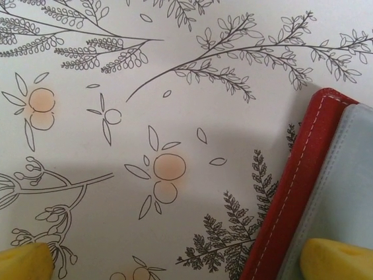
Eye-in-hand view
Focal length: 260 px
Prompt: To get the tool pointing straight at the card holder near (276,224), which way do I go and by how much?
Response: Right: 3.7 centimetres; up: 0.7 centimetres.

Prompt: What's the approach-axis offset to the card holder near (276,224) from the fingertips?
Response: Approximately 0.7 centimetres.

